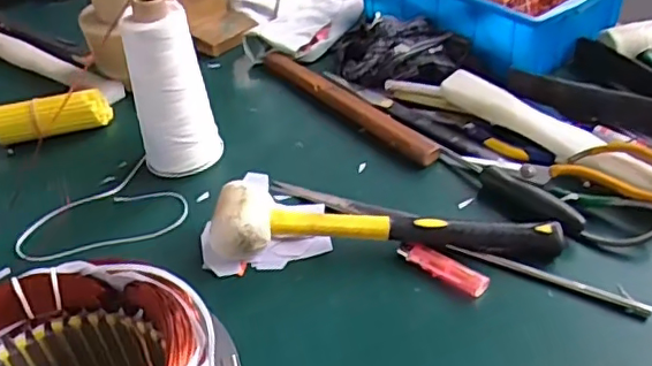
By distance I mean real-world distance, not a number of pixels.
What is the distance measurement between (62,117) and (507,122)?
47.4 cm

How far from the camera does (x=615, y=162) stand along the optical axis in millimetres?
586

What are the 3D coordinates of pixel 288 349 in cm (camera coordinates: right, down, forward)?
(-2.8, 12.6, 49.4)

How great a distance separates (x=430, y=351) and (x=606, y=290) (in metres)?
0.148

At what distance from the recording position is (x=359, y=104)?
704mm

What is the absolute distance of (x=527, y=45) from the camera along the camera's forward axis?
2.331 feet

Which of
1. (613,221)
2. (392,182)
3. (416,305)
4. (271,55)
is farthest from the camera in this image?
(271,55)

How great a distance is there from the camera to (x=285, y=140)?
69.1 centimetres

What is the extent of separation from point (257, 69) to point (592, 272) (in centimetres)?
47.4

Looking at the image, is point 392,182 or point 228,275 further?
point 392,182

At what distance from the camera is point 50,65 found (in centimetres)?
82.1

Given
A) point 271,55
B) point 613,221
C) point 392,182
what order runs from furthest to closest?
point 271,55 > point 392,182 > point 613,221

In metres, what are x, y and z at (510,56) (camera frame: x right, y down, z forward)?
(0.207, -0.141, 0.729)

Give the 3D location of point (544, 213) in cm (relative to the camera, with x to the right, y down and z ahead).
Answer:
(18.8, 2.6, 56.2)

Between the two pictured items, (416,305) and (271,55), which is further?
(271,55)

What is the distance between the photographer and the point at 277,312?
0.520 m

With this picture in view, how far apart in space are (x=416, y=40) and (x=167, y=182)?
1.057 feet

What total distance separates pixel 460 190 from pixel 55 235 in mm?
374

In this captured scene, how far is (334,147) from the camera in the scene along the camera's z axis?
67.1 centimetres

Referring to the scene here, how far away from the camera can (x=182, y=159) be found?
2.121 ft

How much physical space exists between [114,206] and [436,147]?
31.5cm

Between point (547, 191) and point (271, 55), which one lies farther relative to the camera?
point (271, 55)

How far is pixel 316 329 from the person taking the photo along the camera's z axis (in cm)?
50.5
